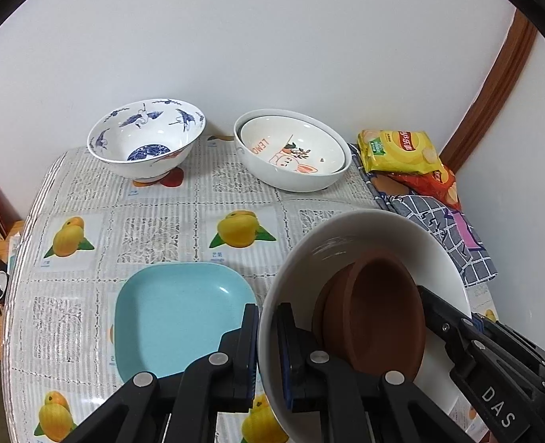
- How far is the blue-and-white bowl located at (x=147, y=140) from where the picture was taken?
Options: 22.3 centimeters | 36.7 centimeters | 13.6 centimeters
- 36.7 centimeters
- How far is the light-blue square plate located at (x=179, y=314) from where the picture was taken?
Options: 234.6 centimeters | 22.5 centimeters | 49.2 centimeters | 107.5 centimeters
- 22.5 centimeters
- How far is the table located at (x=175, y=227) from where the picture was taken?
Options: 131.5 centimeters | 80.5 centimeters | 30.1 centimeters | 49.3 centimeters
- 30.1 centimeters
